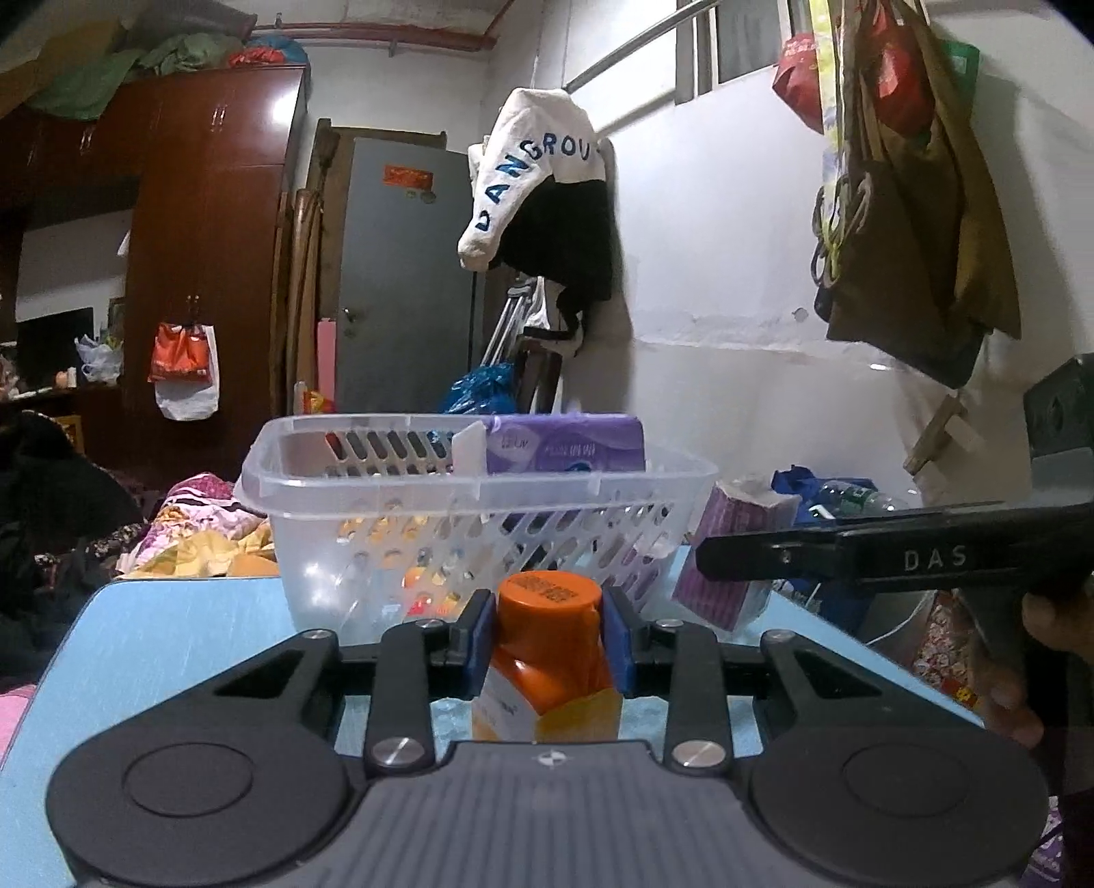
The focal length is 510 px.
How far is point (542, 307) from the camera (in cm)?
152.5
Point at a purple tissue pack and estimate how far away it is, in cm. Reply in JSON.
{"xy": [518, 442], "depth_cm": 32.5}
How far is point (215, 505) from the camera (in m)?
1.037
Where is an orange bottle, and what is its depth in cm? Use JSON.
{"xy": [548, 688], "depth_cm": 13.5}
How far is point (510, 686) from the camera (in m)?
0.141
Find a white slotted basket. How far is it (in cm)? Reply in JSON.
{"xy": [381, 537], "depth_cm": 23.2}
